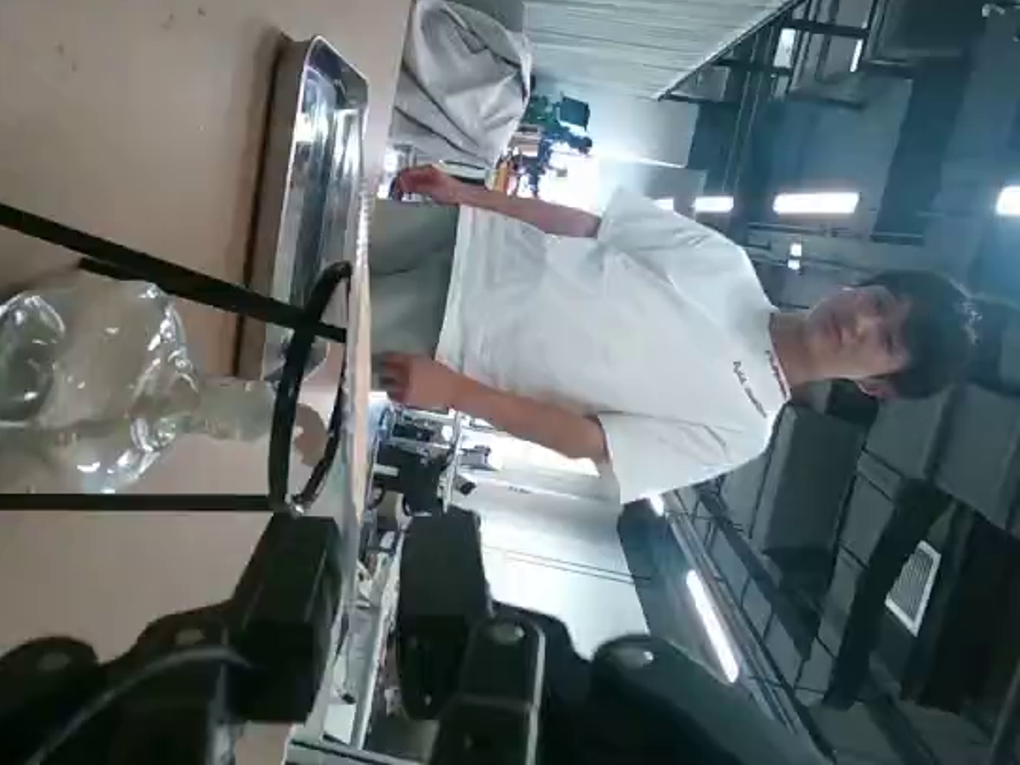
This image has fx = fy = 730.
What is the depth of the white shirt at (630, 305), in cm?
130.2
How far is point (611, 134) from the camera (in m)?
6.542
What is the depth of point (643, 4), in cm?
514.0
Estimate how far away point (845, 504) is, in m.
4.711
